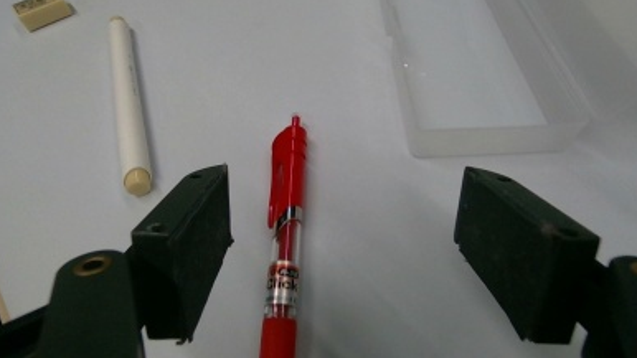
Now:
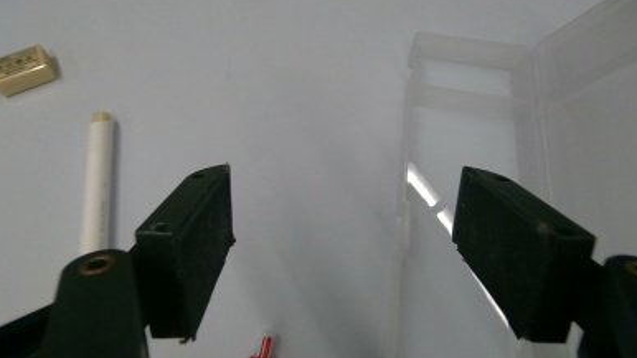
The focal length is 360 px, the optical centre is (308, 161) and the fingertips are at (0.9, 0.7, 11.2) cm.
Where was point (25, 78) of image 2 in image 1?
[47, 10]
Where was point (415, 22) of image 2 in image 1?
out of view
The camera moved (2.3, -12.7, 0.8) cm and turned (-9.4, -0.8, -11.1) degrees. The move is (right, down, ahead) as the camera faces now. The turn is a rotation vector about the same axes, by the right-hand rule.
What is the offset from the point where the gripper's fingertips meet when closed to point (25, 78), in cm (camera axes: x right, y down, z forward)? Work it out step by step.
Match in image 1: (47, 10)
Lens distortion: small
Without the rotation = (47, 10) rotated by (9.4, 0.8, 11.1) degrees = (72, -117)
Disparity in y = -117 - 78 = -195 px
Pixels from centre = -117 - 161 = -278 px
Depth = (focal length · move down - pixels from centre · move ahead) / disparity = (360 · (-12.7) - (-278) · 0.8) / (-195) = (-4572 - (-222.4)) / (-195) = -4349.6 / (-195) = 22.3 cm
Right of the camera ≈ -17.7 cm
Down from the camera ≈ -5.2 cm
From the fingertips = (right, down, depth) - fingertips = (-17.7, -5.2, 22.3) - (0.9, 0.7, 11.2) = (-18.6, -5.9, 11.1) cm
Between the fingers? no
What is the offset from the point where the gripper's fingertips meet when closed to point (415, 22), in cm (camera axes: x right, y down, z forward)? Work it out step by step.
Match in image 1: out of view, so can't triangulate
Estimated depth ≈ 25.9 cm
Right of the camera = (x - centre x) · depth / focal length = (415 - 308) · 25.9 / 360 = 7.7 cm
Down from the camera = (y - centre y) · depth / focal length = (22 - 161) · 25.9 / 360 = -10.0 cm
From the fingertips = (right, down, depth) - fingertips = (7.7, -10.0, 25.9) - (0.9, 0.7, 11.2) = (6.8, -10.7, 14.7) cm
Between the fingers? no
